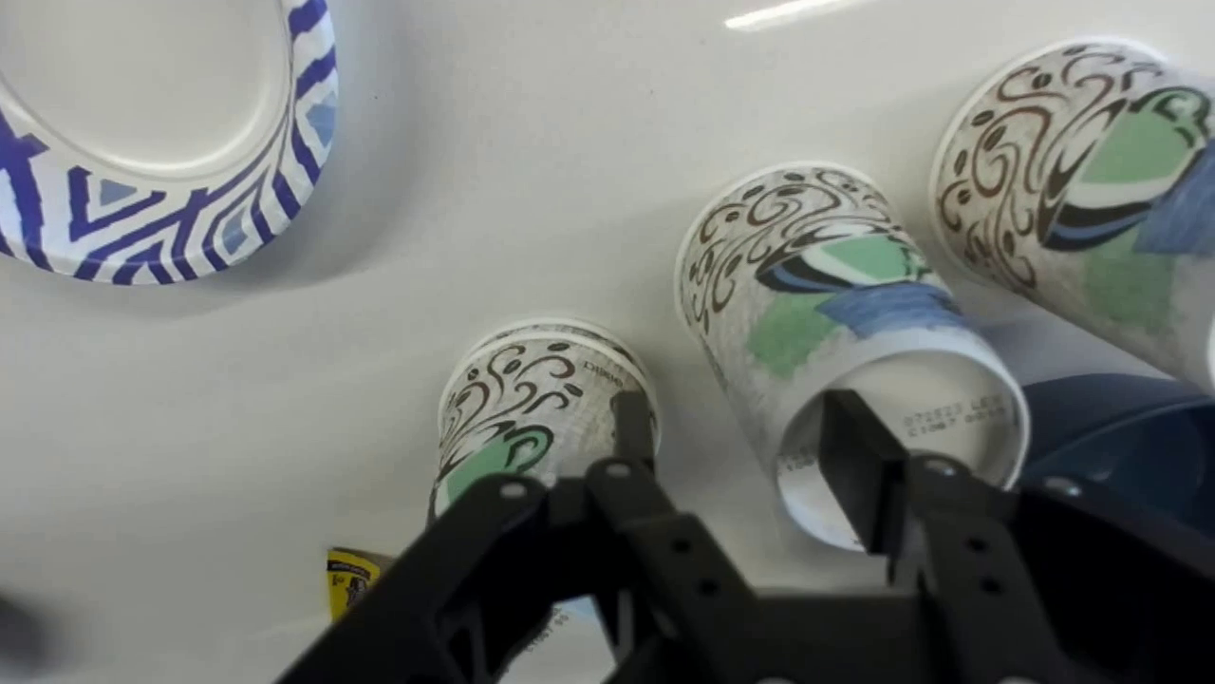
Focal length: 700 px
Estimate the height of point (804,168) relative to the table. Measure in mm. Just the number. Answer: 0
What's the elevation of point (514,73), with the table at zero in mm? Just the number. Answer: 0
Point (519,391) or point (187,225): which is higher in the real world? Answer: point (519,391)
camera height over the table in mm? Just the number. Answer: 244
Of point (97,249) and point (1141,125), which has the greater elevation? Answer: point (1141,125)
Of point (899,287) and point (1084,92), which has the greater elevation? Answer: point (899,287)
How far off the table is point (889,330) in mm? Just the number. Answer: 112
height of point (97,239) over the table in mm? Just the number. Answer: 30
